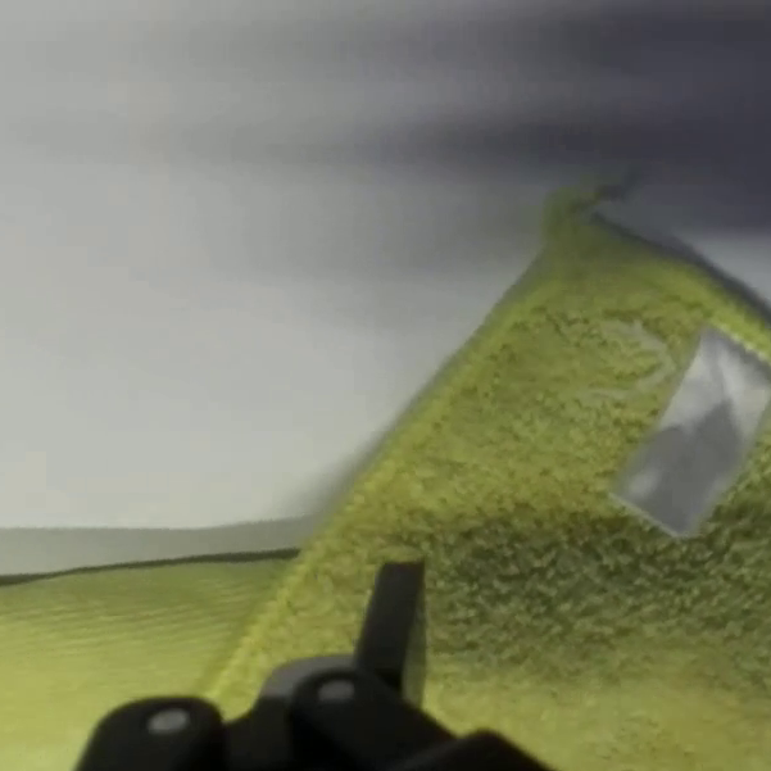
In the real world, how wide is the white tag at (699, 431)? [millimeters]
19 mm
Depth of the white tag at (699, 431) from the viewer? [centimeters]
18.3 cm
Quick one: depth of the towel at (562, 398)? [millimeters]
182 mm
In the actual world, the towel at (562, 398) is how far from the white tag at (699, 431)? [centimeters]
2.7 cm
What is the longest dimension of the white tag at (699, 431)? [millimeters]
39 mm
